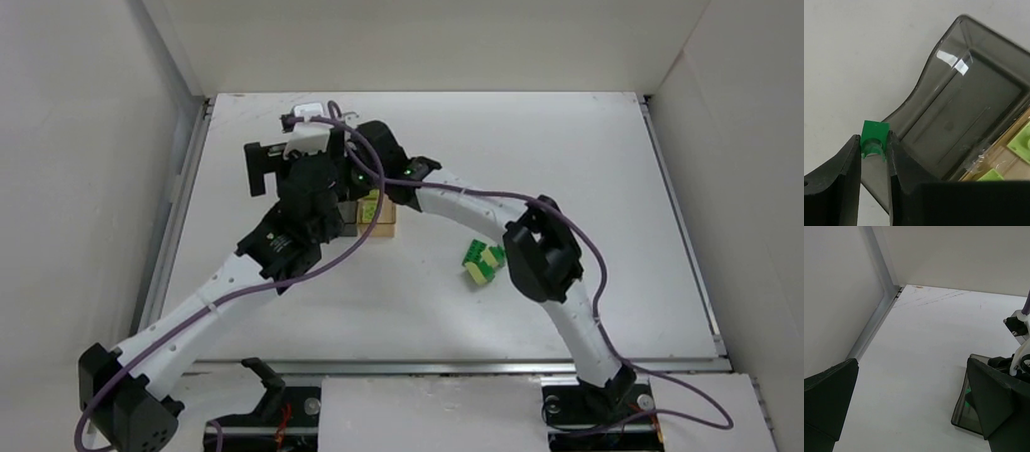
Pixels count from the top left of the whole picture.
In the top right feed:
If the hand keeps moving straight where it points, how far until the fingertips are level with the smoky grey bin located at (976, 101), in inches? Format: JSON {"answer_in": 2.7}
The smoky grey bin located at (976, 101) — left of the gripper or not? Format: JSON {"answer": false}
